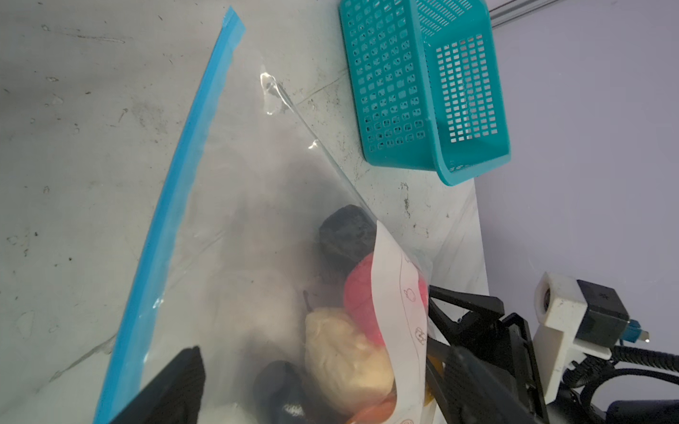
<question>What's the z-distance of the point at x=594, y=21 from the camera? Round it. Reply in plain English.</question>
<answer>In this image, the depth of the point at x=594, y=21 is roughly 0.65 m.</answer>
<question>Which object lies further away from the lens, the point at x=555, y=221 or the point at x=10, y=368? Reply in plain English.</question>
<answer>When the point at x=555, y=221 and the point at x=10, y=368 are compared by camera distance, the farther is the point at x=555, y=221.</answer>
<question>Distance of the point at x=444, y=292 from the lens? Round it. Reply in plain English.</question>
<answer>The estimated depth of the point at x=444, y=292 from the camera is 0.32 m.</answer>
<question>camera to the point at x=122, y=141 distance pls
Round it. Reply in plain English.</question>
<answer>Seen from the camera, the point at x=122, y=141 lies at a depth of 0.19 m.</answer>
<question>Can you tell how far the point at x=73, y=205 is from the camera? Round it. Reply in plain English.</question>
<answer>The point at x=73, y=205 appears at a camera distance of 0.17 m.</answer>
